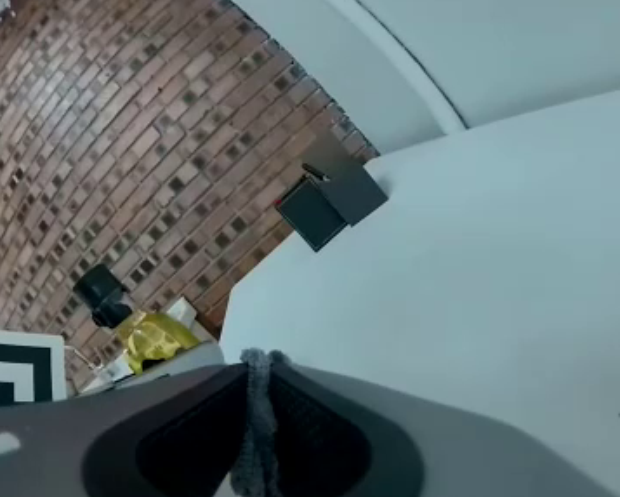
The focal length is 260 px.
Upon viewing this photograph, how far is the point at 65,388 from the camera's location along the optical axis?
0.075 metres

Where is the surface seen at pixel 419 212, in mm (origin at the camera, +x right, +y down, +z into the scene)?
(141, -44, 331)

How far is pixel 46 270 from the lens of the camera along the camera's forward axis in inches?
27.78

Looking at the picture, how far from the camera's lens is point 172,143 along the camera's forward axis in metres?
0.711

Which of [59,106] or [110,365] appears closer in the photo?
[59,106]

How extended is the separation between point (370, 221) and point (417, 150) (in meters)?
0.226

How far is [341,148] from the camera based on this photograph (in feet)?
1.512

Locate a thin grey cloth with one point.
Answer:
(257, 428)

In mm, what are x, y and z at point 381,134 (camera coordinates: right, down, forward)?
(208, -318, 707)

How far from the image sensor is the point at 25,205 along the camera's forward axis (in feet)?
2.083

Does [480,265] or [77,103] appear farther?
[77,103]

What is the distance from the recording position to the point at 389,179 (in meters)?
0.508

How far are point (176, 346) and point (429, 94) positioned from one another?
1.727 ft

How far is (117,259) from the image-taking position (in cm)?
75.7

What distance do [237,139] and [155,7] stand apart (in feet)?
1.883

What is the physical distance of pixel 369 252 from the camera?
348 millimetres

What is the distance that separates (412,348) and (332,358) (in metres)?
0.081

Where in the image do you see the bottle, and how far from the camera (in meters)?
[146, 336], 0.163 meters

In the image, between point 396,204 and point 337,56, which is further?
point 337,56
